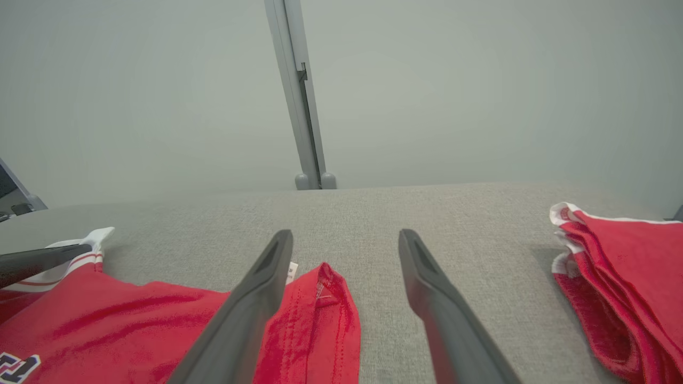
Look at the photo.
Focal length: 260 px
Say the depth of the grey post at x=299, y=106.
about 25 in
Point x=560, y=15 closer than point x=569, y=312?
no
How far back from the lens is point x=593, y=159?
about 24 in
